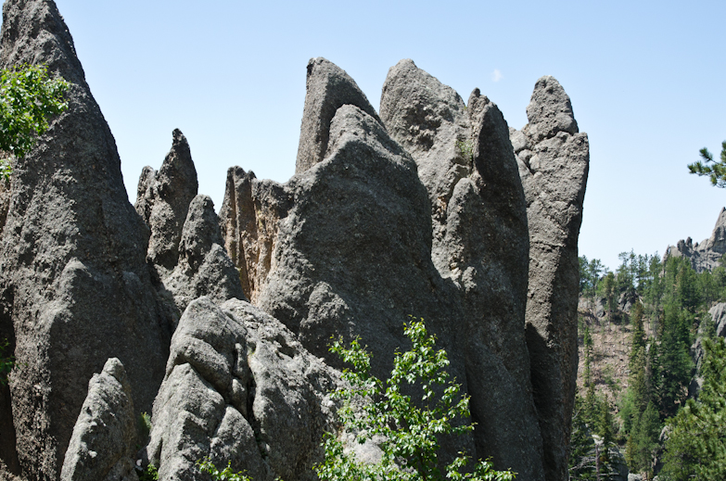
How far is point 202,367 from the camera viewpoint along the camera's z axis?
11126mm

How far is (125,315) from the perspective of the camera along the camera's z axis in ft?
44.0

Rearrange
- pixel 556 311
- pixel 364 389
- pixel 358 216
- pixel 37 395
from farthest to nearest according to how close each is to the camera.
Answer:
pixel 556 311 → pixel 358 216 → pixel 37 395 → pixel 364 389

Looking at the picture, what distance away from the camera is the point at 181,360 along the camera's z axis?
1131cm

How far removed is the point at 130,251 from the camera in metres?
14.0

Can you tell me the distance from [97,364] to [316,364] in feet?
12.2

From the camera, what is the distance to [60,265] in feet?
43.3

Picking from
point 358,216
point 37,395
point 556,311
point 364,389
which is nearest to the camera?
point 364,389

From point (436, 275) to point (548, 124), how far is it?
8.04m

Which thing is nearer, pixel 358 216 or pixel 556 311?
pixel 358 216

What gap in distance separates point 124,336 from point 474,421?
24.0ft

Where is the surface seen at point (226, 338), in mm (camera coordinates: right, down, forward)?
(-2139, 1543, 11818)

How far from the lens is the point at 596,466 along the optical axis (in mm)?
54661

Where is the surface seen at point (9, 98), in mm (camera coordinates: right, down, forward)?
(-4764, -1912, 10217)

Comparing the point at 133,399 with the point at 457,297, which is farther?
the point at 457,297

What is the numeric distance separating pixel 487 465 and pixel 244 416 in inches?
157

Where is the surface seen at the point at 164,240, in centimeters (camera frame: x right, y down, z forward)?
(-457, 0, 1739)

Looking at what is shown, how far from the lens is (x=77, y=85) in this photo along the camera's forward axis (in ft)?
47.5

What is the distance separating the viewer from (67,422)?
1230 centimetres

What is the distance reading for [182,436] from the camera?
10.1 m

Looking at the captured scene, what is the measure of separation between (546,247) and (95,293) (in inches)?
456

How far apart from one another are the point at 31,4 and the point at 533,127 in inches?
528

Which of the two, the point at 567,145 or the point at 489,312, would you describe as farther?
the point at 567,145
